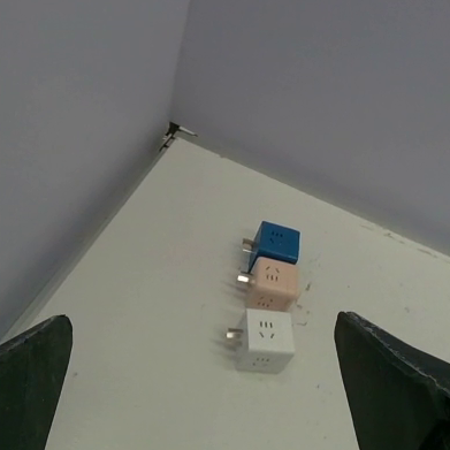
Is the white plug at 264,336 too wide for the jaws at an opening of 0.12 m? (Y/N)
N

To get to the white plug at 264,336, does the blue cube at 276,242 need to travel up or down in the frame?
Down

